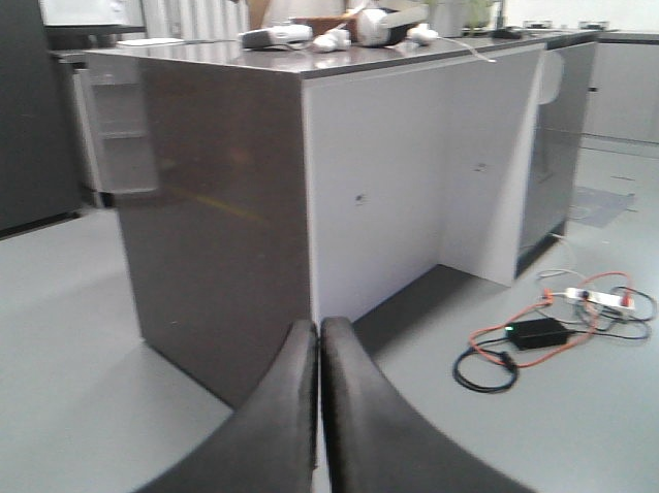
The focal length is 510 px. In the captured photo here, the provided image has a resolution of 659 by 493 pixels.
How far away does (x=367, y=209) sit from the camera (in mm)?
1639

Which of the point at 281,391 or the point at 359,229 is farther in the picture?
the point at 359,229

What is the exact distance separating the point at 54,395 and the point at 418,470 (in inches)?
64.44

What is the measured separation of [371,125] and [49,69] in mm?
1713

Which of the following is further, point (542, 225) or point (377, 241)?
point (542, 225)

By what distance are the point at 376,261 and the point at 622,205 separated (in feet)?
5.897

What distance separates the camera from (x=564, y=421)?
1379mm

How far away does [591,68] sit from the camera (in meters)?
2.102

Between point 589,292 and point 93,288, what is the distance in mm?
1872

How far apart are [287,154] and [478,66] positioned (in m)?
1.131

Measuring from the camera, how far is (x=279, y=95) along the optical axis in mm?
907

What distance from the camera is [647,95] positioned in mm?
3621

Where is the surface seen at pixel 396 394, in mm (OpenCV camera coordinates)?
(11, 24, 84)

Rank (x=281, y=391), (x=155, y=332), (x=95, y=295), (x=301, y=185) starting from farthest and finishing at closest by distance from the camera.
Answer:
(x=95, y=295) → (x=155, y=332) → (x=301, y=185) → (x=281, y=391)

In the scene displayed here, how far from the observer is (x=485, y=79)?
1.798 meters

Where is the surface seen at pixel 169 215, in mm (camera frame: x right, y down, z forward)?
(-405, -80, 1286)

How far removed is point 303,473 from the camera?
6.4cm

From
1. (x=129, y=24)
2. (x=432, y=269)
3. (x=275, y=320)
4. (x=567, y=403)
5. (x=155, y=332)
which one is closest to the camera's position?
(x=275, y=320)

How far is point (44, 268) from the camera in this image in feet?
7.020

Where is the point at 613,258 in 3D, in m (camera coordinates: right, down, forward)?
(1.222, 0.050, 2.255)

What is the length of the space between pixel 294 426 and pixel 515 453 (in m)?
1.375

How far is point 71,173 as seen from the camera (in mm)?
2573

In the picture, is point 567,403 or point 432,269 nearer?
point 567,403
